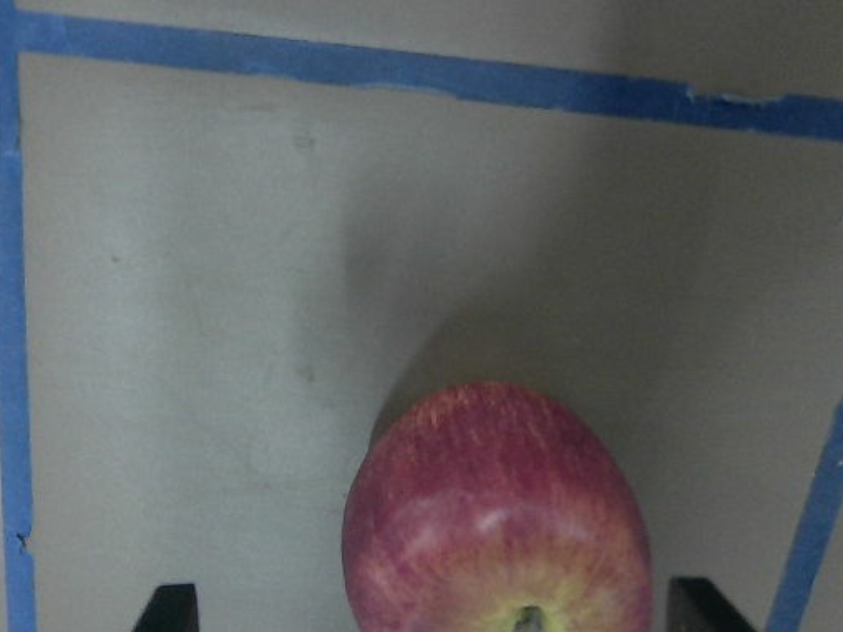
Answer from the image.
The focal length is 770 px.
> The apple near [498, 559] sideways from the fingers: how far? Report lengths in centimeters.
right by 1.5 centimeters
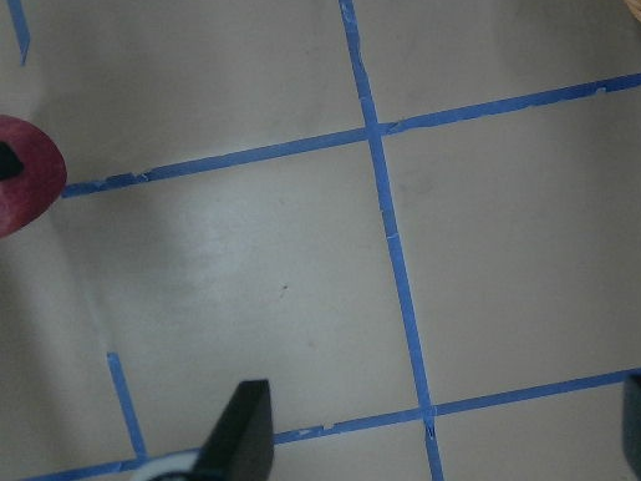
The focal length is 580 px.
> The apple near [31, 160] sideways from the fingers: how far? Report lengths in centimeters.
left by 26.1 centimeters
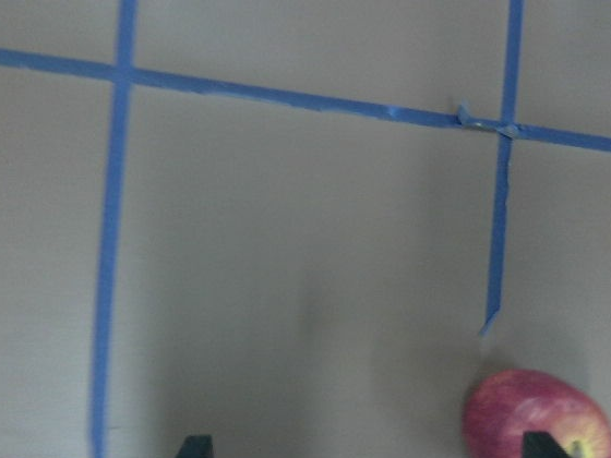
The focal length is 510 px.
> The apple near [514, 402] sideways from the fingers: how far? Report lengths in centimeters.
right by 9.6 centimeters
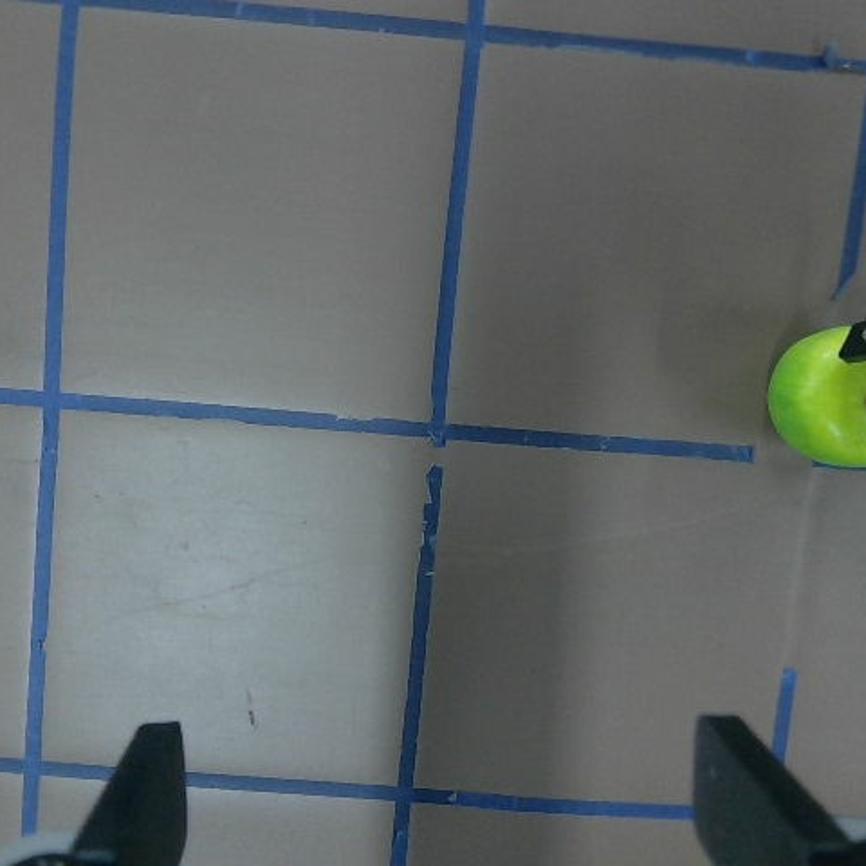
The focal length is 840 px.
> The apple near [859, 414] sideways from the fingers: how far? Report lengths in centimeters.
right by 25.3 centimeters
